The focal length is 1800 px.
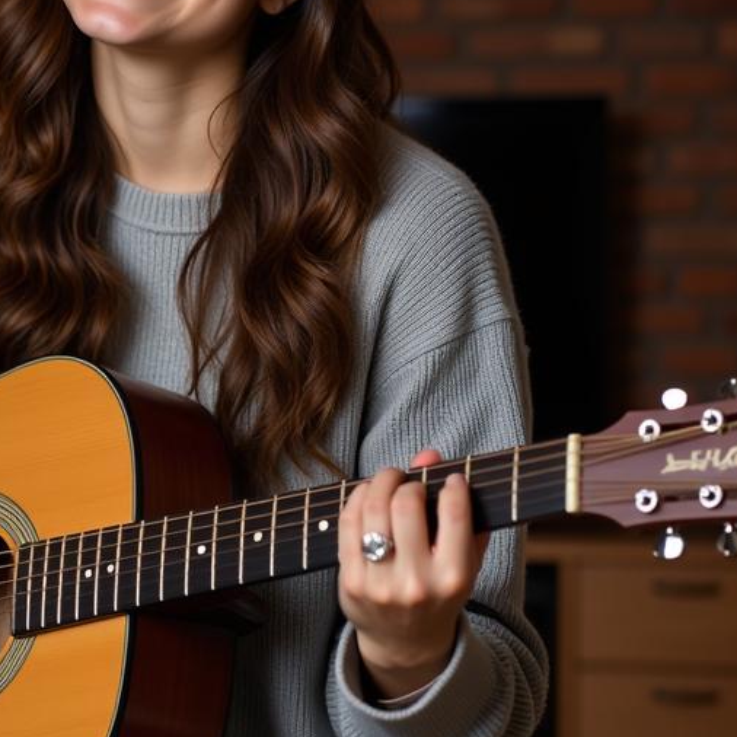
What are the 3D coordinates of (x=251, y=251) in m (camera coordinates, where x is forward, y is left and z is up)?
(1.43, 0.09, 0.09)

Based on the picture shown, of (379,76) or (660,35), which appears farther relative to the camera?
(660,35)

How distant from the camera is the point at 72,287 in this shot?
1472mm

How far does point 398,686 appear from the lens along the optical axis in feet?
3.98

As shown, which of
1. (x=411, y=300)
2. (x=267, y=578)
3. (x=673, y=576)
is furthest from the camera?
(x=673, y=576)

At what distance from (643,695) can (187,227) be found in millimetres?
1976

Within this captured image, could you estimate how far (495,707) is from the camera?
1.25m

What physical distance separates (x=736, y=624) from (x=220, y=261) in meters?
2.00

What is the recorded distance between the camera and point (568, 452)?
1.06 meters

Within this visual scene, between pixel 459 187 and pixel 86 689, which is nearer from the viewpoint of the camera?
pixel 86 689

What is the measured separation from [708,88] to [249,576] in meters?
2.68

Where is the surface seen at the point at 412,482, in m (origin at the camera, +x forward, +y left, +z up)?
(1.11, -0.03, -0.07)

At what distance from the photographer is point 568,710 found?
3272 mm

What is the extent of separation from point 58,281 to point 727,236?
7.79 ft

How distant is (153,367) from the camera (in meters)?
1.47

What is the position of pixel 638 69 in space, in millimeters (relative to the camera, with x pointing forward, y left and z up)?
(3653, -536, 596)

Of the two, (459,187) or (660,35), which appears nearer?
(459,187)

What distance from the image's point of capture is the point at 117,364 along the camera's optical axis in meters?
1.48

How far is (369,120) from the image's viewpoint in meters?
1.49

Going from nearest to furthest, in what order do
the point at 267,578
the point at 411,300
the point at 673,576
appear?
1. the point at 267,578
2. the point at 411,300
3. the point at 673,576

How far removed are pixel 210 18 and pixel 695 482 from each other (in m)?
0.63

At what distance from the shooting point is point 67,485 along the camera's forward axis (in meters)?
1.30

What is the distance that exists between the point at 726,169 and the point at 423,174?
7.53 feet
